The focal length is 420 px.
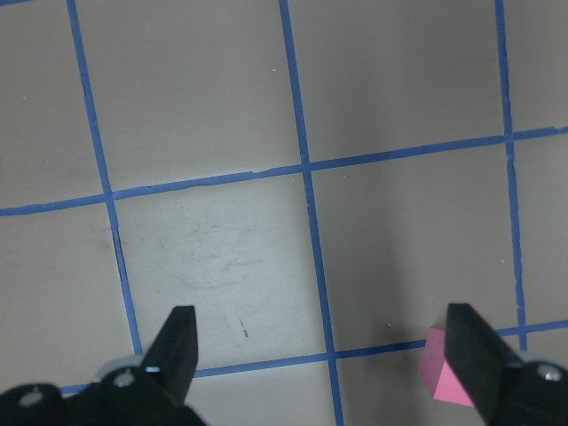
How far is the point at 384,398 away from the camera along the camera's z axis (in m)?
0.525

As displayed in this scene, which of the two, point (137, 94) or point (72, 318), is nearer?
point (137, 94)

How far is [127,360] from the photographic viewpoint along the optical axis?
0.520 m

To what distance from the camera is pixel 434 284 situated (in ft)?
1.662

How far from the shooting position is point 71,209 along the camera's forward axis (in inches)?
19.49

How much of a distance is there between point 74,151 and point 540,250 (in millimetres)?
568

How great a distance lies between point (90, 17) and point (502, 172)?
1.661ft

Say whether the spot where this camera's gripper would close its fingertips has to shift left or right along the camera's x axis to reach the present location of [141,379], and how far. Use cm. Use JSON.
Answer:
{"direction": "left", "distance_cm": 4.7}

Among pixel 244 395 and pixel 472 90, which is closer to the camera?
pixel 472 90

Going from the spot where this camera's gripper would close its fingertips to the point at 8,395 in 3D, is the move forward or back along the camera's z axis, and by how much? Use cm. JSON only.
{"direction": "back", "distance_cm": 6.5}

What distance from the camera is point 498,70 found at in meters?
0.474

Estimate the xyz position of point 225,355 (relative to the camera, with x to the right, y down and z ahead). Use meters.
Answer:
(-0.082, 0.180, 0.519)

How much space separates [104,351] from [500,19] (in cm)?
61.4

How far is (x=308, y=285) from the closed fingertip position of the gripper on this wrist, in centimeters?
35.2

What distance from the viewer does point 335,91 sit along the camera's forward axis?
478mm

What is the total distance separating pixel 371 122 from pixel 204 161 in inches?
7.86

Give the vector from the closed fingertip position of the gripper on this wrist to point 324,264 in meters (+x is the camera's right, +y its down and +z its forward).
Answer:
(0.029, 0.026, 0.345)

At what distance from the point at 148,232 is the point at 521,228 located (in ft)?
1.468

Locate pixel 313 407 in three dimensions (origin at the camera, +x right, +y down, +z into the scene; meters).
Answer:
(0.029, 0.249, 0.528)

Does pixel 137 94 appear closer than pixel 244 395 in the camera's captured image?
Yes

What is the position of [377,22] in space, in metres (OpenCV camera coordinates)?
(0.098, -0.213, 0.468)

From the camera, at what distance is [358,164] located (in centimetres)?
48.8

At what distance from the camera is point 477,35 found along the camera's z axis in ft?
1.540

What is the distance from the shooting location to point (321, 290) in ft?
1.666

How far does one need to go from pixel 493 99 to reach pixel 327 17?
214mm
